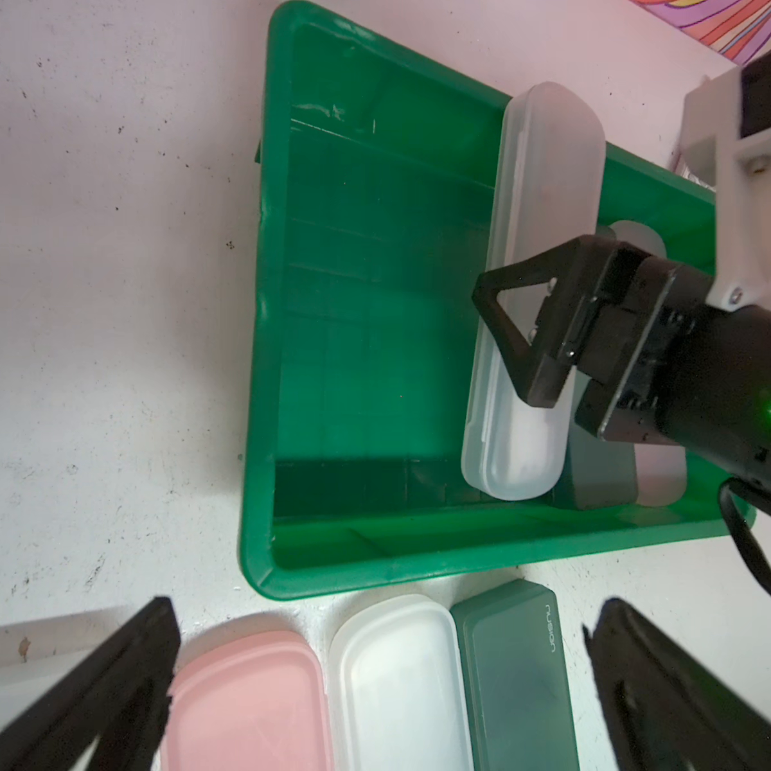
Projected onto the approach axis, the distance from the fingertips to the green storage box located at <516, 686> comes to 0.093 metres.
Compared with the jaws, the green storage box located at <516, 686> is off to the right.
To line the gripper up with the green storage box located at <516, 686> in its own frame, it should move 0.081 metres right and 0.187 metres down.
